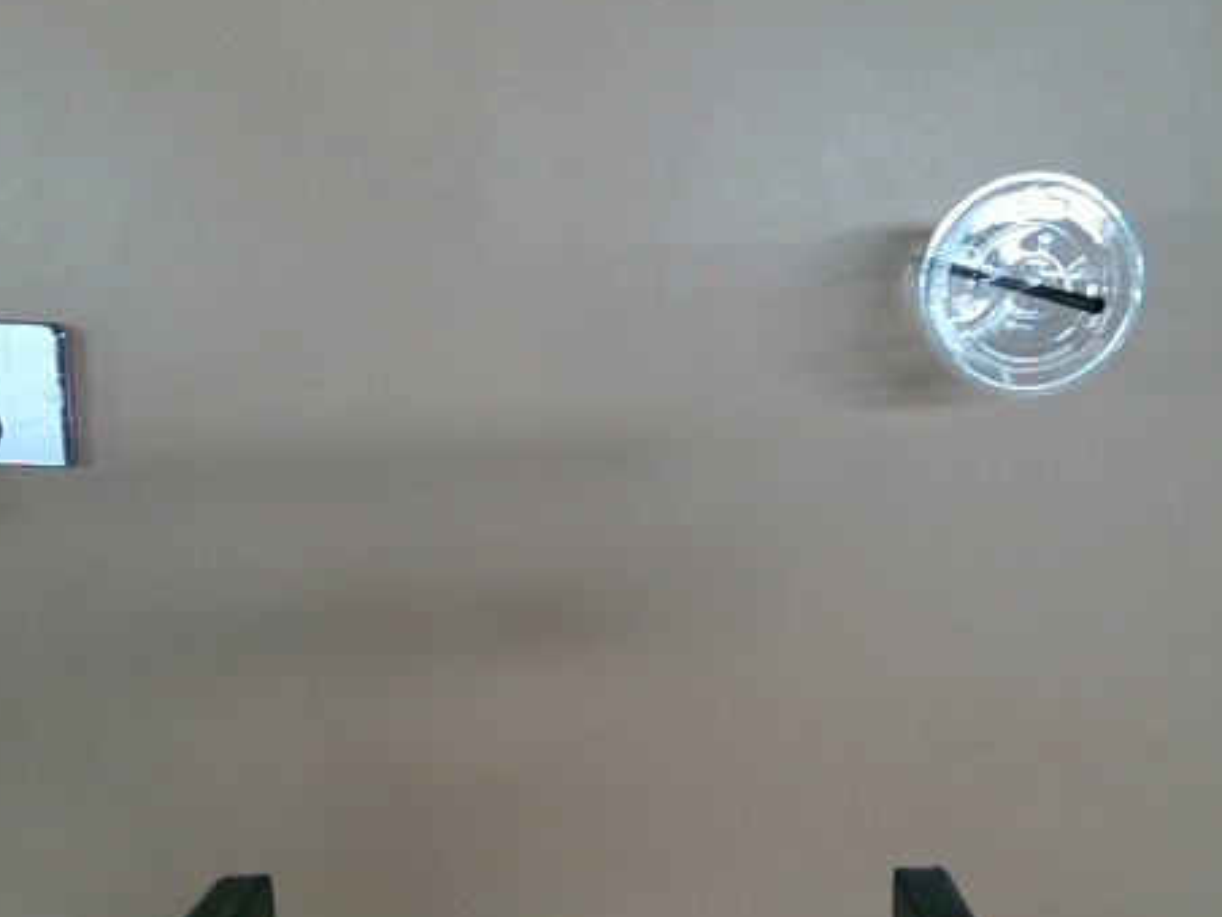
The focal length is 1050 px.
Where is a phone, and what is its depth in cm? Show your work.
Position in the image: (4, 369)
Endpoints: (2, 322), (10, 463)
Span in the image = sqrt((10 - 2)**2 + (463 - 322)**2) = 141 px
Real span ~ 8.4 cm
Depth = focal length * real span / span in the image = 1050 * 8.4 / 141 = 62.6 cm
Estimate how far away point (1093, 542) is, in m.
0.627
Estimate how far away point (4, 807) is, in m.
0.697
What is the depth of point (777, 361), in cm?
61.2
